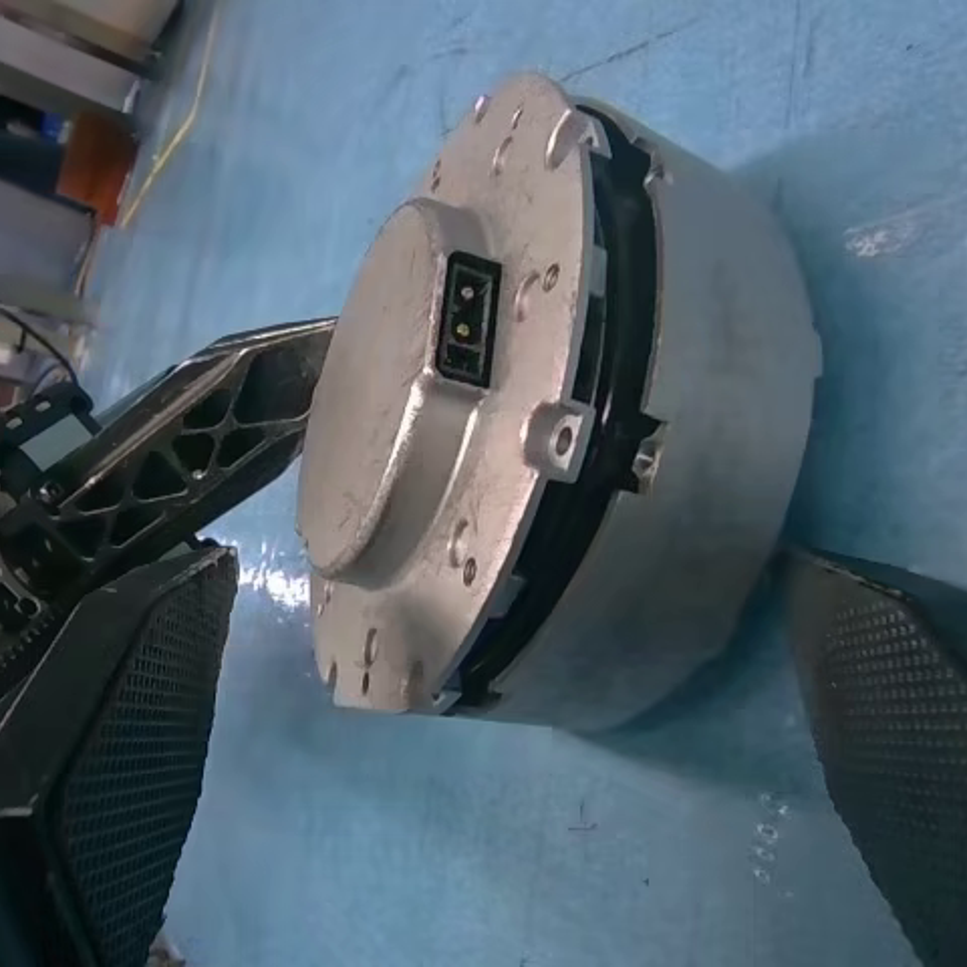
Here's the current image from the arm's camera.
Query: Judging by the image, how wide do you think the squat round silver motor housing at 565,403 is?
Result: 2.7 in
